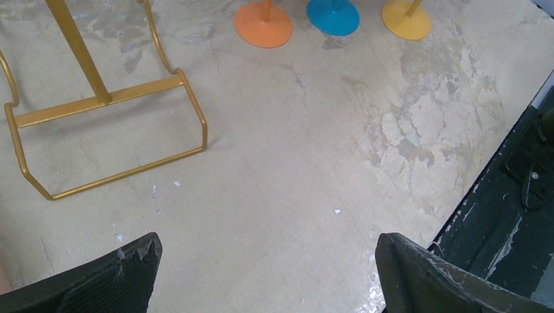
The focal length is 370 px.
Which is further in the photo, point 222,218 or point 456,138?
point 456,138

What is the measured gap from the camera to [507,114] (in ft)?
1.586

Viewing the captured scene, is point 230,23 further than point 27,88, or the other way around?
point 230,23

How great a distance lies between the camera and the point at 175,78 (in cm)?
36.3

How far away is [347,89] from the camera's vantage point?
455mm

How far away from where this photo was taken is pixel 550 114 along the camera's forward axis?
0.442m

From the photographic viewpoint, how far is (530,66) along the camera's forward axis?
0.534 metres

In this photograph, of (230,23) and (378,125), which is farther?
(230,23)

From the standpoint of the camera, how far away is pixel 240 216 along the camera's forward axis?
0.363 m

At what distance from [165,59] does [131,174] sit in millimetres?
138

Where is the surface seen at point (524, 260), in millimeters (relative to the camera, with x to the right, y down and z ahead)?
(271, 114, 383)

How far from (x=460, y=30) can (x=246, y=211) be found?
42.2 centimetres

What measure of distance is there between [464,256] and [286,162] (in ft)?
0.704

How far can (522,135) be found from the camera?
0.462 m

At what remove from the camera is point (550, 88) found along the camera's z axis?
0.519m

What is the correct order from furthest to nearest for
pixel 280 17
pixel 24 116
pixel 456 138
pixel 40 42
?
pixel 280 17, pixel 456 138, pixel 40 42, pixel 24 116

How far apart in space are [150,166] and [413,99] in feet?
1.062

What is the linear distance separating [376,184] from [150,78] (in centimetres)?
27.4

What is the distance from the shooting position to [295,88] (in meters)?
0.442

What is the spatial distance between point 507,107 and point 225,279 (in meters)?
0.433

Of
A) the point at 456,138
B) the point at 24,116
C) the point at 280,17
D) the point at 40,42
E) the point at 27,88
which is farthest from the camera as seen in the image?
the point at 280,17

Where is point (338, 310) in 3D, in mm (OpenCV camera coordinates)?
(58, 146, 338)

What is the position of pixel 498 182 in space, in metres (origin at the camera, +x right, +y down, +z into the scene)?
(0.267, 0.031, 0.428)
